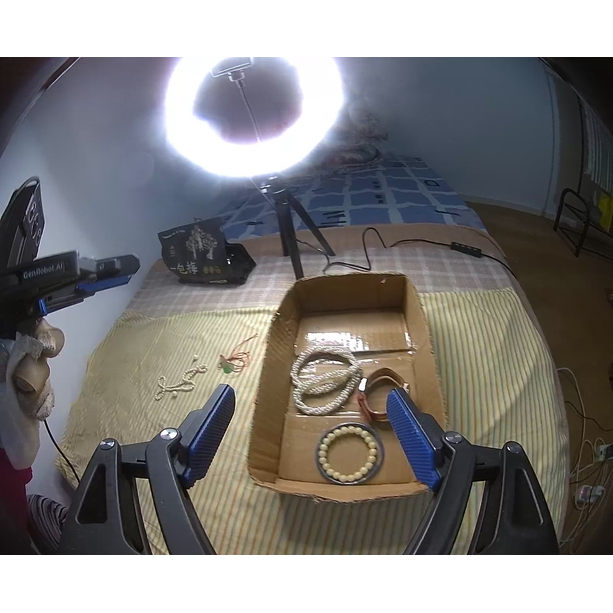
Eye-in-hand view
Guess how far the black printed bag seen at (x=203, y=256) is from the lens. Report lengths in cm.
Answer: 45.0 cm
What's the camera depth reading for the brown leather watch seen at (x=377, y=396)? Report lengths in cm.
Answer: 25.8 cm
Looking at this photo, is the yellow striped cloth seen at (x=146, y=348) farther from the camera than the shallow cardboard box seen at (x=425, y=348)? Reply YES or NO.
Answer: YES
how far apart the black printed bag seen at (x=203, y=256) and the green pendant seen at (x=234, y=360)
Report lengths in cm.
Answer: 24.7 cm
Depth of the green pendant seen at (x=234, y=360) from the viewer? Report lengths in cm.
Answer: 34.7 cm
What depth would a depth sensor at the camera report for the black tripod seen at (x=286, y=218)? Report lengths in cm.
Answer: 37.4 cm
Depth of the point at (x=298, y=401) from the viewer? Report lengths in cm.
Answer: 26.7 cm
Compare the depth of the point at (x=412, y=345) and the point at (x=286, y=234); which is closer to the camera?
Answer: The point at (x=412, y=345)
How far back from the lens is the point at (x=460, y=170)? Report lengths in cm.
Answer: 109.6 cm
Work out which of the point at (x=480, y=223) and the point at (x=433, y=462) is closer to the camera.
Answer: The point at (x=433, y=462)
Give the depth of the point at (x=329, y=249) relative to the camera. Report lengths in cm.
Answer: 47.1 cm
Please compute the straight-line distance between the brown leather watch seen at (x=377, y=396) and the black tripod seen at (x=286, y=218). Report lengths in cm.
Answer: 31.2 cm
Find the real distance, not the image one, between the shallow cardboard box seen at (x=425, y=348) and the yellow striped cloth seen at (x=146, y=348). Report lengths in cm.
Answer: 50.5 cm
